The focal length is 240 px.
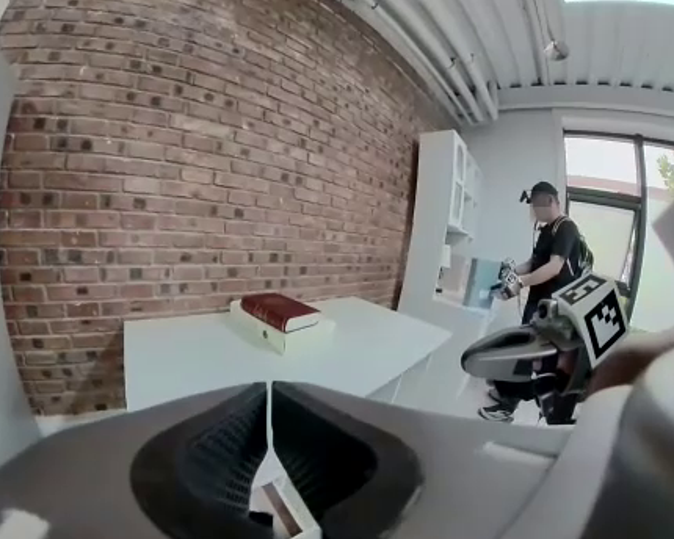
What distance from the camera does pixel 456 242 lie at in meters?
2.141

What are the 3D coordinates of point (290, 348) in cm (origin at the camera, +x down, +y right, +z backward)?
(23.2, -12.7, -65.9)

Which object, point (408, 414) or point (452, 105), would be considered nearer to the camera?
point (408, 414)

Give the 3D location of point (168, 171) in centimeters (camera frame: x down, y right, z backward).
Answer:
(-32.8, -52.6, -59.8)

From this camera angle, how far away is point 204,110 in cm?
63.6

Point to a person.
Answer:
(547,281)

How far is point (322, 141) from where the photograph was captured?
106.5 centimetres

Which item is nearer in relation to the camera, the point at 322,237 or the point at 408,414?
the point at 408,414

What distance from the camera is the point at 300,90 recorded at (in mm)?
914

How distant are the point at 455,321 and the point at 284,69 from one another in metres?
1.724

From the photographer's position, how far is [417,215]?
68.01 inches

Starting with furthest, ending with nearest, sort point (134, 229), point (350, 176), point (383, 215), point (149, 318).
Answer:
point (383, 215) > point (350, 176) > point (149, 318) > point (134, 229)

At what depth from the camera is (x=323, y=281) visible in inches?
49.71

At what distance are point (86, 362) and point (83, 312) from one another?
7.60 inches

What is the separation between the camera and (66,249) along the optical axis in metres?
0.398

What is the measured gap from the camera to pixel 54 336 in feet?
1.257

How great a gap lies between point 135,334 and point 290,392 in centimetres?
72.7

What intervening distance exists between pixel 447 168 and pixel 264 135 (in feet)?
4.225
